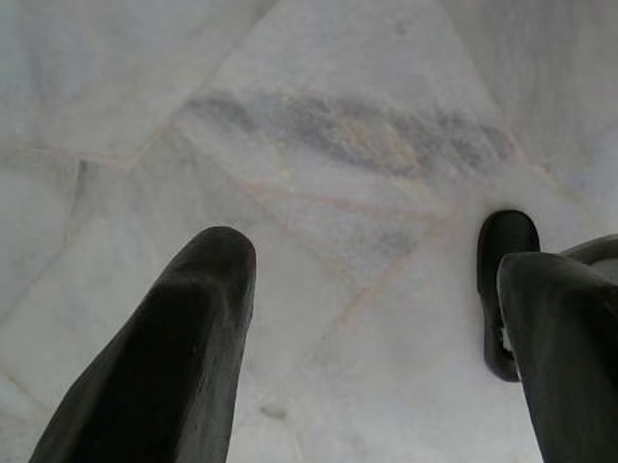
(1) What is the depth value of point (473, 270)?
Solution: I'd estimate 614 mm.
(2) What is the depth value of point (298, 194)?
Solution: I'd estimate 639 mm.
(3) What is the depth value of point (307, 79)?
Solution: I'd estimate 626 mm.
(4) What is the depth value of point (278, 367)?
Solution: I'd estimate 659 mm.
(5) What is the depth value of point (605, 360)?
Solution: I'd estimate 64 mm.
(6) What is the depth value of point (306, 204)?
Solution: I'd estimate 638 mm.
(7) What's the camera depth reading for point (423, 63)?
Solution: Close to 606 mm.
